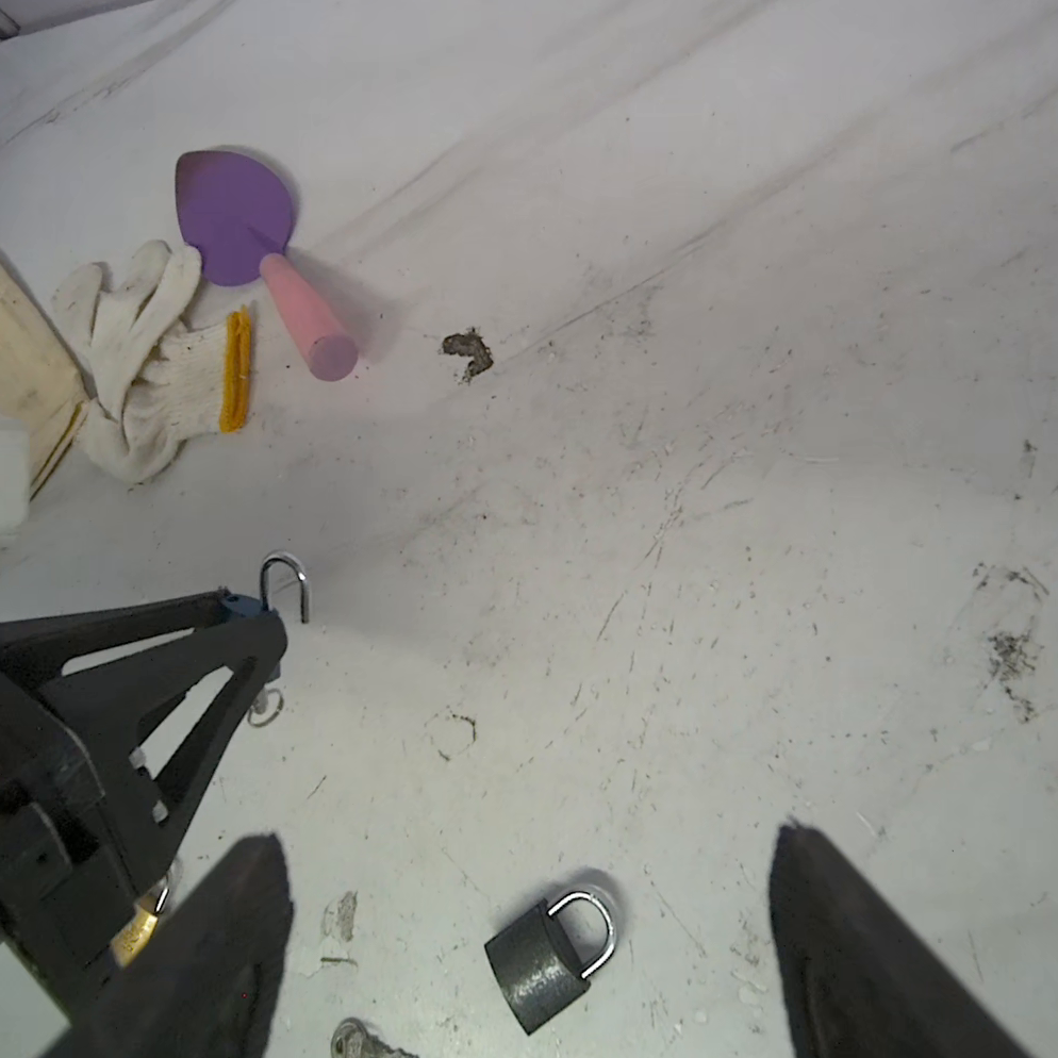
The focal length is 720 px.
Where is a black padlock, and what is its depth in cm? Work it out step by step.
Pixel: (544, 956)
Endpoints: (501, 992), (614, 908)
Span in the image = sqrt((614 - 501)**2 + (992 - 908)**2) = 141 px
Real span ~ 5.0 cm
Distance from the camera = focal length * real span / span in the image = 720 * 5.0 / 141 = 25.5 cm
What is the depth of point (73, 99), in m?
0.561
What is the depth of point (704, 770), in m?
0.272
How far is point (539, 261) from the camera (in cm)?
35.9
